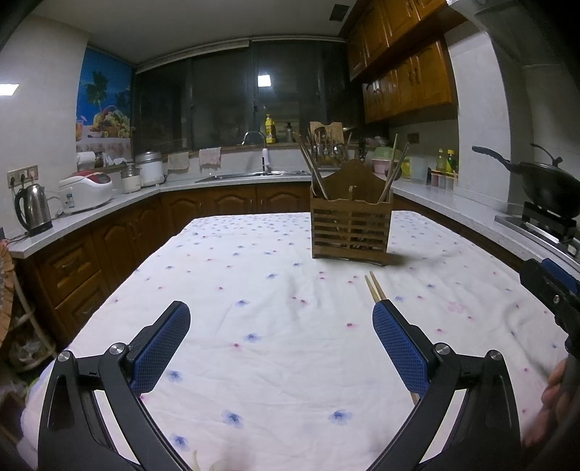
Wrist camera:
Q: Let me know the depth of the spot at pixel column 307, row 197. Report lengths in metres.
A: I'd estimate 1.441 metres.
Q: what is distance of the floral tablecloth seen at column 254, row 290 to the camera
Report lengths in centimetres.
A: Around 33.0 centimetres.
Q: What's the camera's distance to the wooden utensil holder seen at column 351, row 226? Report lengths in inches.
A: 14.9 inches from the camera.
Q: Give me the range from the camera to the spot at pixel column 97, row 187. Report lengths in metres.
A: Around 0.855 metres.
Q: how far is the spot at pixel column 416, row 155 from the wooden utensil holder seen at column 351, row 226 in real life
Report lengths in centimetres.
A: ~161.0 centimetres
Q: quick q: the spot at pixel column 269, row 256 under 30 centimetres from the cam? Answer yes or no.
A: no
